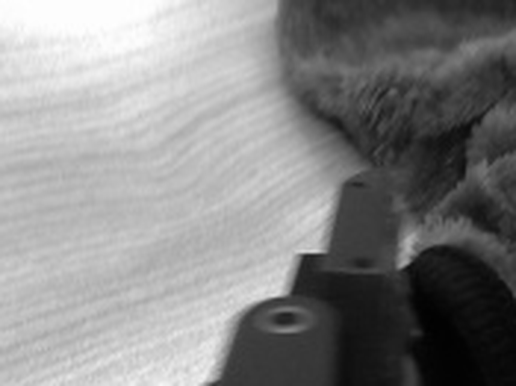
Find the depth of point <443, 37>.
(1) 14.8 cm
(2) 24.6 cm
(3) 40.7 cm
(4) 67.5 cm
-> 1
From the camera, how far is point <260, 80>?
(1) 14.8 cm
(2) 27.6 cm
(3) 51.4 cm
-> 1
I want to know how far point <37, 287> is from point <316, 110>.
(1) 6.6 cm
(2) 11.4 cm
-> 1
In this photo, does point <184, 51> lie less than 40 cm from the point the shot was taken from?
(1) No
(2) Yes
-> 2
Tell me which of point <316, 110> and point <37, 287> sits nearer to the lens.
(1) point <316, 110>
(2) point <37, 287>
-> 2
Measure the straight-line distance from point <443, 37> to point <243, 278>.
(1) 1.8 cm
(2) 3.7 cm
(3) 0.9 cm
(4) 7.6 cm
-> 4
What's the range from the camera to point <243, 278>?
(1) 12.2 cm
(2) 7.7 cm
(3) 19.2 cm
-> 1
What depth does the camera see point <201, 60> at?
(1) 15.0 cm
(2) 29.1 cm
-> 1
